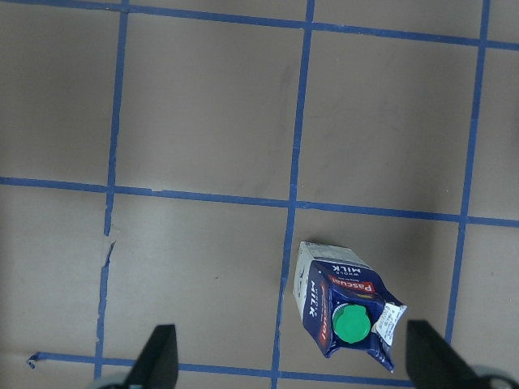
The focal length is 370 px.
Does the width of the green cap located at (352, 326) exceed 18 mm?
Yep
